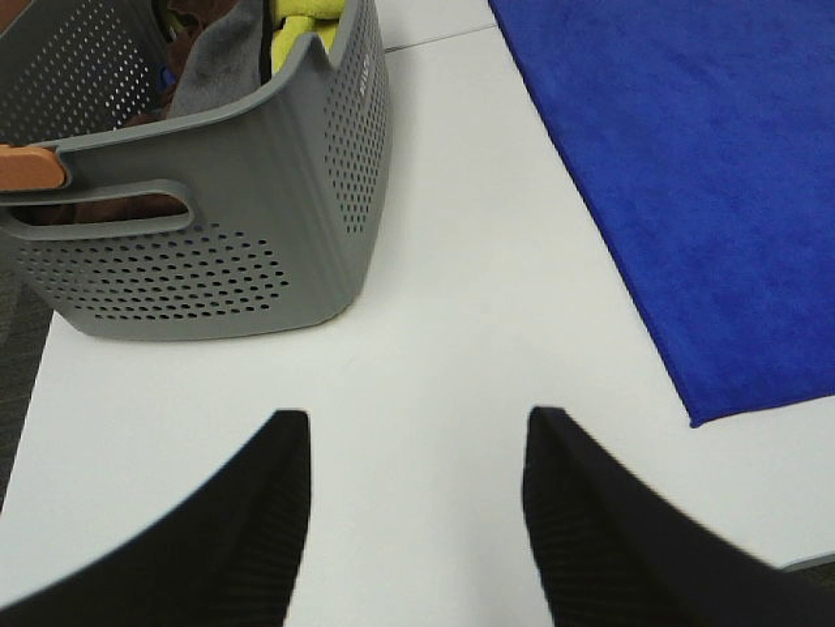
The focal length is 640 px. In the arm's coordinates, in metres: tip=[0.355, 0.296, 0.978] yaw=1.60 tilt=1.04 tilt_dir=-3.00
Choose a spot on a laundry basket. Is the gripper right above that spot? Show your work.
Laundry basket: at (277, 173)
Where the gripper would land: below the picture
Offset right in the picture: about -0.096 m
Offset up in the picture: about 0.220 m
Picture right, in the arm's axes = (cos(yaw), sin(yaw)) = (cos(1.60), sin(1.60)) = (-0.029, 1.000)
Picture up, in the arm's axes = (-sin(yaw), cos(yaw)) = (-1.000, -0.029)
Move = offset right * picture right + offset up * picture up = -0.096 * (-0.029, 1.000) + 0.220 * (-1.000, -0.029) = (-0.217, -0.102) m
Target = tip + move = (0.355, 0.296) + (-0.217, -0.102) = (0.138, 0.194) m
Distance to move = sqrt((-0.217)^2 + (-0.102)^2) = 0.240 m
Lined up (within 0.02 m)? 0.240 >= 0.02, so no
